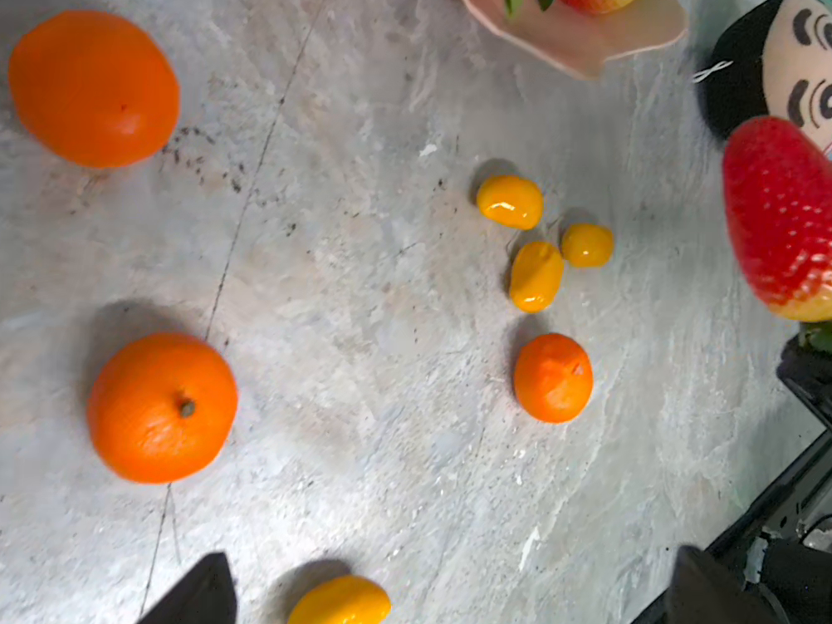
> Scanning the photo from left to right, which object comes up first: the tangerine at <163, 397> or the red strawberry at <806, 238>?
the tangerine
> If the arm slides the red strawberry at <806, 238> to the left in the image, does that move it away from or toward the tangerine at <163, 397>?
toward
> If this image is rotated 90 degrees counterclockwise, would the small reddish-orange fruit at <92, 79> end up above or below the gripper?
below
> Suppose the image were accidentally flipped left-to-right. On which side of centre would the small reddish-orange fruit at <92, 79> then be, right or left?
right
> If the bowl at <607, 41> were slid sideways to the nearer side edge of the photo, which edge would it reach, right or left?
right
